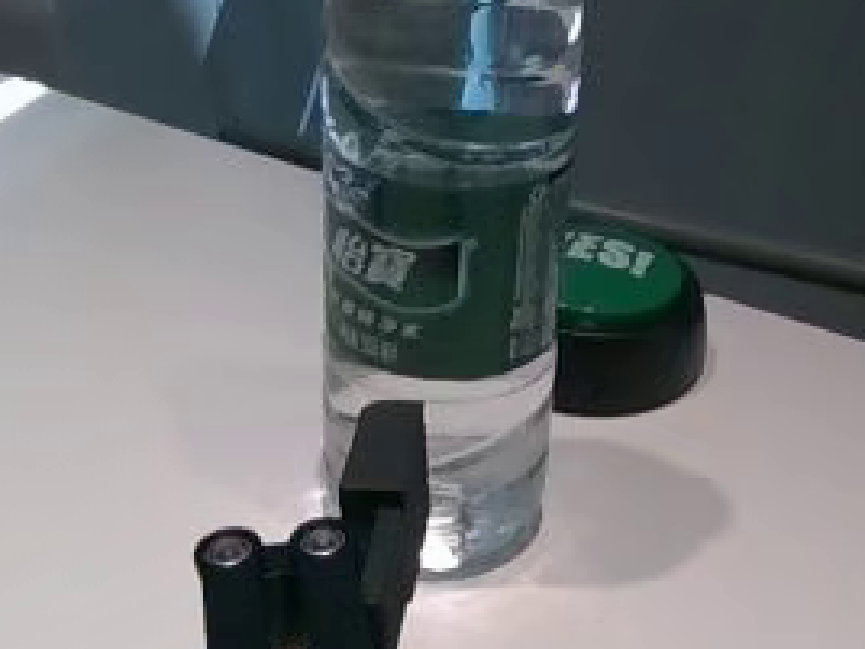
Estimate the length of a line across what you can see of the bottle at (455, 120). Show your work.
Physical size: about 5.7 cm
Edge pixels: (321, 110), (572, 129)
Apparent size = sqrt((572 - 321)^2 + (129 - 110)^2) = 252 px
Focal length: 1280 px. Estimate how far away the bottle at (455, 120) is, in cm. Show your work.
Distance from the camera = focal length * physical size / apparent size = 1280 * 5.7 / 252 = 29.0 cm
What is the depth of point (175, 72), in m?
0.794
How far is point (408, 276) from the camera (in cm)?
29.3
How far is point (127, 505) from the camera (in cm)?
35.9
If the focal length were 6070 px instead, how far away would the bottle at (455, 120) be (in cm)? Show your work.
Distance from the camera = focal length * physical size / apparent size = 6070 * 5.7 / 252 = 137.3 cm
